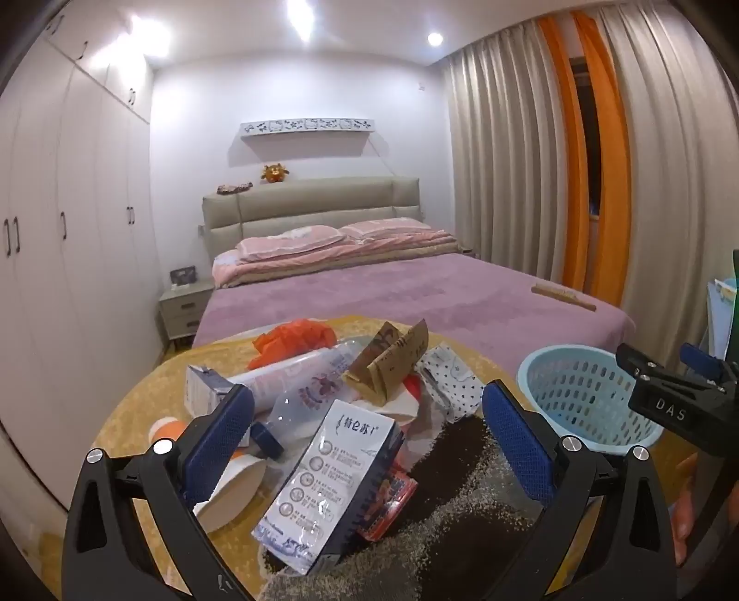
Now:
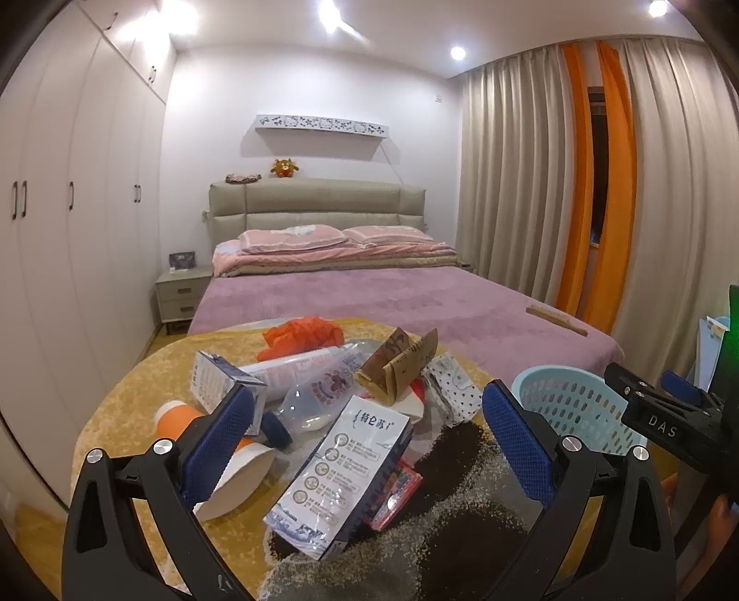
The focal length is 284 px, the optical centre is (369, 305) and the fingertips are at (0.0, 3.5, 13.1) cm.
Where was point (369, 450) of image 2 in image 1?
[354, 458]
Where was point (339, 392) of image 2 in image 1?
[328, 396]
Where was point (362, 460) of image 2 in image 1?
[347, 468]
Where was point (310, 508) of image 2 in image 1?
[295, 521]
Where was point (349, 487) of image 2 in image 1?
[334, 498]
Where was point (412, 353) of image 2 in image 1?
[398, 348]
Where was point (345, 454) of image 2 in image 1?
[330, 463]
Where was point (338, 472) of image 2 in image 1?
[323, 482]
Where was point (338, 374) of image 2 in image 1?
[326, 377]
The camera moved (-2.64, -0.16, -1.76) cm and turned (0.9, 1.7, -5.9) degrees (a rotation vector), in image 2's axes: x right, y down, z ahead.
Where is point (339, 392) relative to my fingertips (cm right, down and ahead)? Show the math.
Same point in image 1: (328, 396)
Lens distortion: small
With the camera's turn undone = (328, 396) rotated by (-0.9, -1.7, 5.9) degrees = (310, 396)
Parallax in x = 310 - 339 = -29 px
Pixels from centre = 310 - 369 = -59 px
Depth = (focal length · move right - pixels from centre · move ahead) / parallax = (284 · (-2.64) - (-59) · (-1.76)) / (-29) = (-749.76 - 103.84) / (-29) = -853.6 / (-29) = 29.4 cm
Right of the camera ≈ -3.2 cm
Down from the camera ≈ 9.3 cm
Offset = (right, down, depth) - fingertips = (-3.2, 9.3, 29.4) - (0.0, 3.5, 13.1) = (-3.2, 5.8, 16.3) cm
Is that point where the fingertips would close? no
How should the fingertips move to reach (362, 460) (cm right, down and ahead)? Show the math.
Same point in image 1: (347, 468)
Lens distortion: too large to triangulate
Depth ≈ 18.2 cm
Right of the camera ≈ -0.5 cm
Down from the camera ≈ 11.0 cm
Offset = (right, down, depth) - fingertips = (-0.5, 11.0, 18.2) - (0.0, 3.5, 13.1) = (-0.5, 7.5, 5.1) cm
Is that point where the fingertips would close? no
